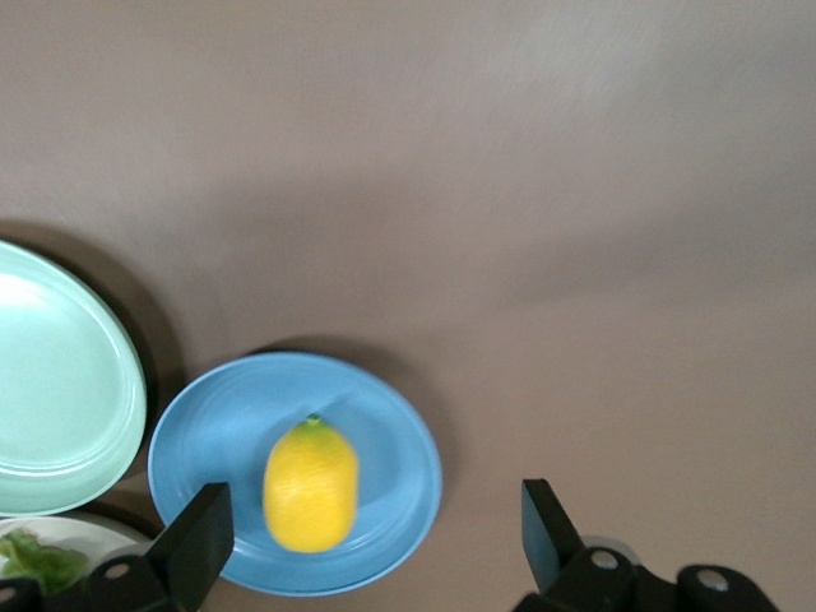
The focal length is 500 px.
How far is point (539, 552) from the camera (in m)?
0.128
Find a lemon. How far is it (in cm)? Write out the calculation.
Pixel: (310, 478)
Edge pixels: (306, 552), (314, 416)
Apparent size = √((314 − 306)² + (552 − 416)²) = 136 px
Physical size ≈ 8.6 cm
Depth = focal length × physical size / apparent size = 500 × 8.6 / 136 = 31.6 cm
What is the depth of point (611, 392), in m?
0.339
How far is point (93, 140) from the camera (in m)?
0.286
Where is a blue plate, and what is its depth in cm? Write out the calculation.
Pixel: (217, 434)
Edge pixels: (198, 380), (397, 565)
Apparent size = √((397 − 198)² + (565 − 380)²) = 272 px
Physical size ≈ 19.7 cm
Depth = focal length × physical size / apparent size = 500 × 19.7 / 272 = 36.2 cm
